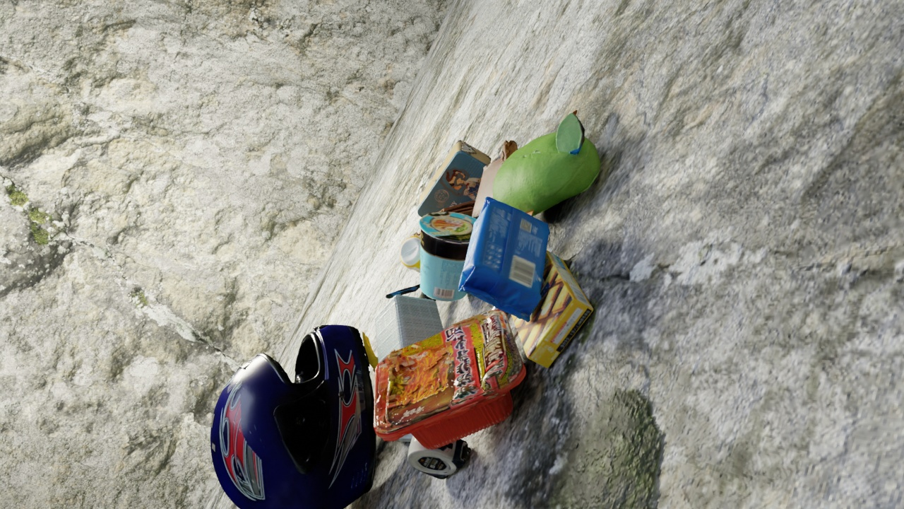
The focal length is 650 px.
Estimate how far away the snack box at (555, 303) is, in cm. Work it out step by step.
Edge pixels: (572, 274), (526, 357)
Real size ~ 11.2 cm
Size in the image = sqrt((572 - 526)**2 + (357 - 274)**2) = 95 px
Depth = focal length * real size / size in the image = 650 * 11.2 / 95 = 76.6 cm
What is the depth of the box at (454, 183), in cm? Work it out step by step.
Edge pixels: (468, 144), (421, 216)
Real size ~ 17.4 cm
Size in the image = sqrt((468 - 421)**2 + (216 - 144)**2) = 86 px
Depth = focal length * real size / size in the image = 650 * 17.4 / 86 = 131.5 cm
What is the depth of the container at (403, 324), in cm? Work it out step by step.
Edge pixels: (372, 342), (438, 310)
Real size ~ 11.5 cm
Size in the image = sqrt((438 - 372)**2 + (342 - 310)**2) = 73 px
Depth = focal length * real size / size in the image = 650 * 11.5 / 73 = 102.4 cm
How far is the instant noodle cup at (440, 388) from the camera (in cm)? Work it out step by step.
Edge pixels: (374, 430), (525, 366)
Real size ~ 19.7 cm
Size in the image = sqrt((525 - 374)**2 + (430 - 366)**2) = 164 px
Depth = focal length * real size / size in the image = 650 * 19.7 / 164 = 78.1 cm
